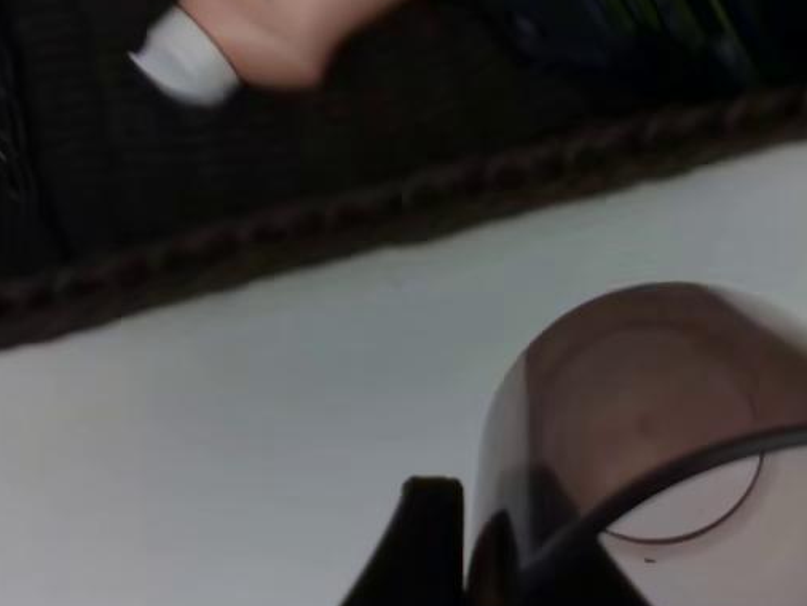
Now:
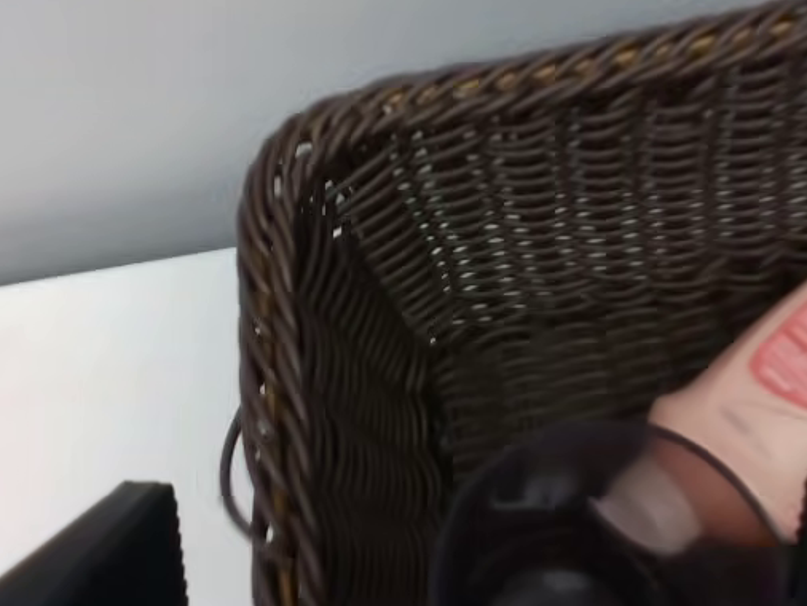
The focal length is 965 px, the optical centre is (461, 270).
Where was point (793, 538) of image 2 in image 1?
[306, 75]
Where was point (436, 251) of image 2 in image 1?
out of view
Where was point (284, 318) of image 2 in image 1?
out of view
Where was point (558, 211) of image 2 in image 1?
out of view
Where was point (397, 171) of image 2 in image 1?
out of view
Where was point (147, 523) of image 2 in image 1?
on the gripper
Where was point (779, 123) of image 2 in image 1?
out of view
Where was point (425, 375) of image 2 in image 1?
out of view
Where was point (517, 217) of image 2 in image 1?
out of view
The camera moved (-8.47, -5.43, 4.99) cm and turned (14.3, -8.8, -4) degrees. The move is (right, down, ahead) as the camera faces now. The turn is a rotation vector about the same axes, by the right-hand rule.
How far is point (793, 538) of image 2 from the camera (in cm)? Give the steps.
Same point in image 1: (306, 75)
Lens distortion: small
Corrected for the turn = (306, 75) rotated by (-14.3, 8.8, 4) degrees = (463, 315)
Parallax in x = 463 - 793 = -330 px
Pixels from centre = 463 - 461 = 2 px
Depth = (focal length * move right - pixels from centre * move ahead) / parallax = (965 * (-8.47) - 2 * 4.99) / (-330) = (-8173.55 - 9.98) / (-330) = -8183.53 / (-330) = 24.8 cm
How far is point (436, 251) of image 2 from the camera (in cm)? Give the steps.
Same point in image 1: out of view, so can't triangulate
Depth: about 28.8 cm
